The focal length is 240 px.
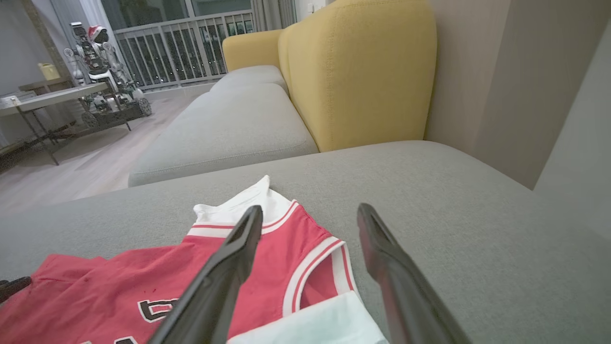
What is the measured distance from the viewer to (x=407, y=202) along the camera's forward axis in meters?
0.353

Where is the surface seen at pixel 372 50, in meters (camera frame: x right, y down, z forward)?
(0.159, -0.337, 0.561)

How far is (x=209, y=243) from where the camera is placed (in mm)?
293

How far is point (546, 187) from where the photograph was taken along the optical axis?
62.8 centimetres

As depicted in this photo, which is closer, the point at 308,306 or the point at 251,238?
the point at 251,238

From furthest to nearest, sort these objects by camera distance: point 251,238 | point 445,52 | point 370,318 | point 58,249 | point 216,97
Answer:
point 216,97
point 445,52
point 58,249
point 370,318
point 251,238

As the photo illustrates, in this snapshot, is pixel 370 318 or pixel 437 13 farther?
pixel 437 13

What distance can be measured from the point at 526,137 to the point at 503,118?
0.103 meters

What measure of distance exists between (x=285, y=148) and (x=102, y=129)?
2.713 metres

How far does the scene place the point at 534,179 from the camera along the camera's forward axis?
644mm

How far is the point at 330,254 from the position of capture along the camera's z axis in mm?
281

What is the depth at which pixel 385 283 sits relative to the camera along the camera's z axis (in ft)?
0.256

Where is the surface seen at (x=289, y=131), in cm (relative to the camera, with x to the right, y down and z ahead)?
(-5.2, -18.9, 75.4)

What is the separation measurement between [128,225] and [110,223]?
38mm

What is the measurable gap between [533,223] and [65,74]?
393.1 cm

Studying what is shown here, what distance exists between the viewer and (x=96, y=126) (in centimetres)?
245.5

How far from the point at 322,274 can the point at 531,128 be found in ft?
2.135

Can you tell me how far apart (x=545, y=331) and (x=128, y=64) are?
479.8cm

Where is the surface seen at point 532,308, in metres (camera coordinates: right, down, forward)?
(0.219, 0.114, 0.218)

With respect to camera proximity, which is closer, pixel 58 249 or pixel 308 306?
pixel 308 306

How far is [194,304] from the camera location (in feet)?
0.215

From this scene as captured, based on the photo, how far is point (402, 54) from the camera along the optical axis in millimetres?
573

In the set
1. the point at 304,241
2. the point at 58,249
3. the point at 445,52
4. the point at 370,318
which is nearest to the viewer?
the point at 370,318
